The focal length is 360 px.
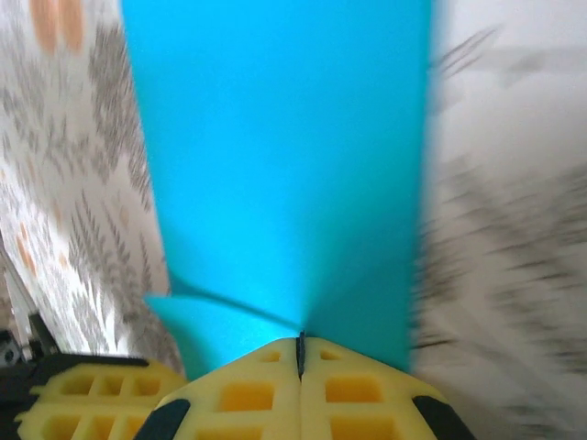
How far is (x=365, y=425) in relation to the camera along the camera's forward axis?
0.191ft

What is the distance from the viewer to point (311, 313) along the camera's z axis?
3.52 inches

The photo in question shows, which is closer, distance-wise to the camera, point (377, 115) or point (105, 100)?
point (377, 115)

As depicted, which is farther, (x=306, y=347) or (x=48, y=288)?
(x=48, y=288)

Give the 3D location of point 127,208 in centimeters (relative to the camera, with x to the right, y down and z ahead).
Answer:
(-7.6, -0.5, 16.0)

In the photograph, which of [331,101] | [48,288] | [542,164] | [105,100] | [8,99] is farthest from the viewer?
[48,288]

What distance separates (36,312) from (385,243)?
51.4cm

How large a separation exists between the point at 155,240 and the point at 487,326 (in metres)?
0.125

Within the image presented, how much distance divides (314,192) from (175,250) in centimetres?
7.3

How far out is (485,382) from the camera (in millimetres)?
63

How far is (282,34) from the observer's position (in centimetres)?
7.6

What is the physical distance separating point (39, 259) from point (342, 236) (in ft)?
1.230

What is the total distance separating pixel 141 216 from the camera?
151 mm

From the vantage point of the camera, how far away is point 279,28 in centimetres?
7.6

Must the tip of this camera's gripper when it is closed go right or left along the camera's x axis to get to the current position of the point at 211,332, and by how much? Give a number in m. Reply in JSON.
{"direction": "left", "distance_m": 0.031}

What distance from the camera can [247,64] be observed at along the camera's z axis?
0.085 metres

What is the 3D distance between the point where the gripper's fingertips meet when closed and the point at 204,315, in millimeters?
46

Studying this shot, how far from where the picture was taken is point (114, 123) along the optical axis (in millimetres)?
149

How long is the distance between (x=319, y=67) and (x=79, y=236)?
21.4 centimetres

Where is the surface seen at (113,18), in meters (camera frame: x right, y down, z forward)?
(-0.067, -0.073, 0.129)

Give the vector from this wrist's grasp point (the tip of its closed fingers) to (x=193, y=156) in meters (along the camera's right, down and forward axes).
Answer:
(-0.032, -0.055, 0.015)

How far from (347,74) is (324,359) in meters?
0.059

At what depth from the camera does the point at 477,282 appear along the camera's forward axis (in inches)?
2.39

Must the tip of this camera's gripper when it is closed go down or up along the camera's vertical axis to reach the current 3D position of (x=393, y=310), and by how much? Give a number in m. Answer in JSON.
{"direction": "up", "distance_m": 0.017}

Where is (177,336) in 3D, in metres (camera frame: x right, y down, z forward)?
(-0.050, 0.049, 0.149)

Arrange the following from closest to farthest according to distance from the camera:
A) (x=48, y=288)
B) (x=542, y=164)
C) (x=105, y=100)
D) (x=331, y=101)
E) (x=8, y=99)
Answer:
1. (x=542, y=164)
2. (x=331, y=101)
3. (x=105, y=100)
4. (x=8, y=99)
5. (x=48, y=288)

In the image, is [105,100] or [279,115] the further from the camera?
[105,100]
